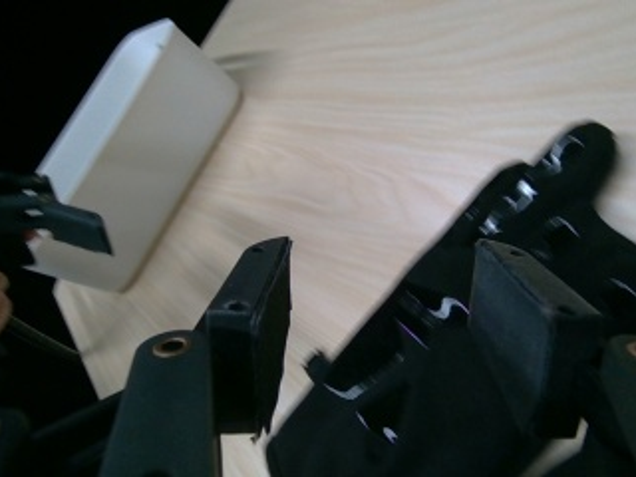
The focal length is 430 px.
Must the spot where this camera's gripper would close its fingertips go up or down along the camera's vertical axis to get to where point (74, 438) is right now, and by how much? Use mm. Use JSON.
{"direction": "down", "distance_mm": 22}

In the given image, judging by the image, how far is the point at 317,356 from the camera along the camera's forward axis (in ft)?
0.785

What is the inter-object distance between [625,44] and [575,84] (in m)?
0.027

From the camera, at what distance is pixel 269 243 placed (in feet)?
0.335

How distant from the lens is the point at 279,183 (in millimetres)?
350

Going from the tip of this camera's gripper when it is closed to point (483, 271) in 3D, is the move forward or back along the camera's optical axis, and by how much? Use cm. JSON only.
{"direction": "back", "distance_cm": 1.8}

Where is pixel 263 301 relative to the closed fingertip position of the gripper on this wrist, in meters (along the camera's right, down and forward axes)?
(-0.024, 0.004, -0.036)

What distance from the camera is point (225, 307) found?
0.238 ft

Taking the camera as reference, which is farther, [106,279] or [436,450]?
[106,279]

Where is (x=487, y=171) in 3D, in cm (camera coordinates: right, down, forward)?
(8.8, -3.5, 21.9)

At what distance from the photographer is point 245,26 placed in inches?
22.84

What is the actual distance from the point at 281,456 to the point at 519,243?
15.2cm

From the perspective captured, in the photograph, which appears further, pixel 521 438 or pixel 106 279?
pixel 106 279

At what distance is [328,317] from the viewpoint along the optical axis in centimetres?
25.0

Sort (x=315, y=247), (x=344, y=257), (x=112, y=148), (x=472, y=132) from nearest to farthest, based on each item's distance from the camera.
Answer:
(x=472, y=132) → (x=344, y=257) → (x=315, y=247) → (x=112, y=148)

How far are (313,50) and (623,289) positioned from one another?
0.351 meters

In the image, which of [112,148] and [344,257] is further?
[112,148]

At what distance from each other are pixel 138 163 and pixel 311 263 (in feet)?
0.745

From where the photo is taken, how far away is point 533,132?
0.211m

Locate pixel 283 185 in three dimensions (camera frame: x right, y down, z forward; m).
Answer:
(-0.027, -0.042, 0.345)

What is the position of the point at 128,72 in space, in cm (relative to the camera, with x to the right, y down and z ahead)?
(-24.1, -21.2, 56.0)

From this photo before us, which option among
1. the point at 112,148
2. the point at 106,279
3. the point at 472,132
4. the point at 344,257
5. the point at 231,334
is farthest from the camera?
the point at 106,279

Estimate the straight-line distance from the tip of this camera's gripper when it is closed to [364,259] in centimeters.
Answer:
14.0

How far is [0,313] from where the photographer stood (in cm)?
28.7

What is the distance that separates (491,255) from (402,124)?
0.206 m

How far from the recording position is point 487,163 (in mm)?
221

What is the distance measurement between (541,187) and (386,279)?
0.297ft
